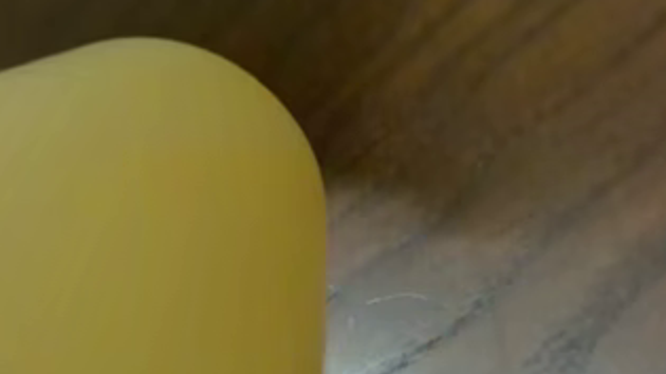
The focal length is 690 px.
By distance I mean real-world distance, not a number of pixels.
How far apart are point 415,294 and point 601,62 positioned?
52 mm

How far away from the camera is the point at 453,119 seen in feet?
0.408

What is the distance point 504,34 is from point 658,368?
0.221 feet

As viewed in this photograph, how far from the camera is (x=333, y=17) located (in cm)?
12.2

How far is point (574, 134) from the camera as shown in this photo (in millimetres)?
124

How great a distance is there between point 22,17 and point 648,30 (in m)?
0.111

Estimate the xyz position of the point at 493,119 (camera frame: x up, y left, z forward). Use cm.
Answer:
(1.2, -2.8, 12.4)

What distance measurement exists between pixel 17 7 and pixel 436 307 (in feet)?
0.319

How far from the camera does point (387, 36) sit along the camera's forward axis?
12.2 cm

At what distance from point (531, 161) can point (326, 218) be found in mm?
38

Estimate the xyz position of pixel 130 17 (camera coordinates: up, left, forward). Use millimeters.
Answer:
(31, 37, 123)

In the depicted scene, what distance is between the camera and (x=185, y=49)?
0.123 metres

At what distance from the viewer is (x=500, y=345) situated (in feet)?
0.435

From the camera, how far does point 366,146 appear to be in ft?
0.414

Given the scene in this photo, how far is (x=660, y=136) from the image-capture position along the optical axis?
123mm

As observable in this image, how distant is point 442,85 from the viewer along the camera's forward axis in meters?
0.123

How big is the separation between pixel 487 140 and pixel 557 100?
1.3 centimetres

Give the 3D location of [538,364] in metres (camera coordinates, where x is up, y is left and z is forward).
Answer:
(-0.033, -0.038, 0.133)
